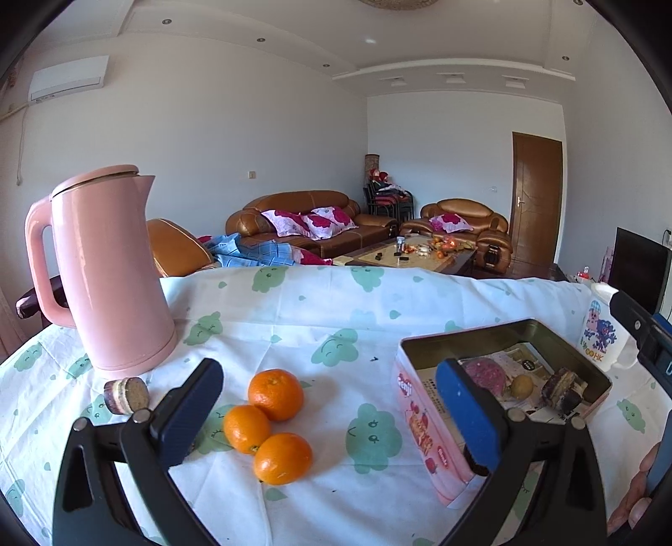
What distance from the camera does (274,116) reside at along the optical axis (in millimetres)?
2604

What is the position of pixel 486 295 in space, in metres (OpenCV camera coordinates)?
(0.220, 0.011, 0.308)

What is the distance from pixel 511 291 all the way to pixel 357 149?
4.420m

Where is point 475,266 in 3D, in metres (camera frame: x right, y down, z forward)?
(1.802, -0.262, 2.779)

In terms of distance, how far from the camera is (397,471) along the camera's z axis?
0.474 feet

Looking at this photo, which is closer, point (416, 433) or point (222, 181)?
point (416, 433)

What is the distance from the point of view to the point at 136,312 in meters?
0.226

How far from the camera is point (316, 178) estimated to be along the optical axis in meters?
3.420

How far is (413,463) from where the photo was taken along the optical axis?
0.150 m

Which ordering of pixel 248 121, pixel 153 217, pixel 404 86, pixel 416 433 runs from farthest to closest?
pixel 404 86 > pixel 248 121 > pixel 153 217 > pixel 416 433

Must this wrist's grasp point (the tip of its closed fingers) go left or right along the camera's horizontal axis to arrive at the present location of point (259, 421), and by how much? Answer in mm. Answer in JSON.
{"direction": "left", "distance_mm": 49}

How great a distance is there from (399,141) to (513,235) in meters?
2.511

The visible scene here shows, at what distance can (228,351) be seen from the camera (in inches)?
10.76

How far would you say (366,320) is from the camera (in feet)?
1.030

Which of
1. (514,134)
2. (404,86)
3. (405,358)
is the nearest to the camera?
(405,358)

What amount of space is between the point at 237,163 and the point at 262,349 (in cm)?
274.8

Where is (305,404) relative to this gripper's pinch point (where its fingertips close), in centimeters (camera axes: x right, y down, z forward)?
(-2.0, 7.0, 8.2)

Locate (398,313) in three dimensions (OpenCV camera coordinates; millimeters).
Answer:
(87, 33, 312)

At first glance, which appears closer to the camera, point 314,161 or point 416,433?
point 416,433

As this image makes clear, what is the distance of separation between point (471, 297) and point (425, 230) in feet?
10.417

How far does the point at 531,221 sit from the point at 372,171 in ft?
9.300

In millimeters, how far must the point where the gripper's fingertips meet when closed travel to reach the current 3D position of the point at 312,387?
120

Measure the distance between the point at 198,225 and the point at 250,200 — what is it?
27.01 inches

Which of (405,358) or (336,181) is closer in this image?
(405,358)

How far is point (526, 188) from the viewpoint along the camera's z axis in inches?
114.92

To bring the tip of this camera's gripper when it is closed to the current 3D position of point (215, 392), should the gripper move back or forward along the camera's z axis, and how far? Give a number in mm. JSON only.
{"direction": "back", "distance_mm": 38}

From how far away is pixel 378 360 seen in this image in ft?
0.873
